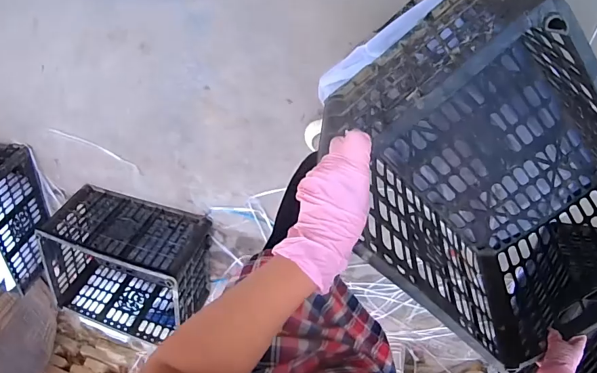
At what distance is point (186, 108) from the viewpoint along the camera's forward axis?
1.06 meters

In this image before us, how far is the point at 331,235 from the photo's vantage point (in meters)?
0.38

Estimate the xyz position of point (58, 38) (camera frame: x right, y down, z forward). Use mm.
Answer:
(-680, -406, 974)

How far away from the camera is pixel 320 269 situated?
1.207ft

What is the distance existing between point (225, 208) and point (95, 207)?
43.9 centimetres

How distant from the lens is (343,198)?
38.7cm

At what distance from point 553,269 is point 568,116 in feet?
0.90

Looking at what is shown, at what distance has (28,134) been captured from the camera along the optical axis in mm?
1246

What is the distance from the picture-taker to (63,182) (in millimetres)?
1299

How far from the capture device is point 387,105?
0.64 m

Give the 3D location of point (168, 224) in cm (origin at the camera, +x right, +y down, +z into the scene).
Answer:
(-39.6, 11.5, 122.4)

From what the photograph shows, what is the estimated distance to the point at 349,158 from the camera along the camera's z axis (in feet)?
1.29

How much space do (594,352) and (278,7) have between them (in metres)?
1.12

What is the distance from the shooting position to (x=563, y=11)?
29.1 centimetres

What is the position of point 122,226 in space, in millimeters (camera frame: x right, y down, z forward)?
(-529, 123, 1172)
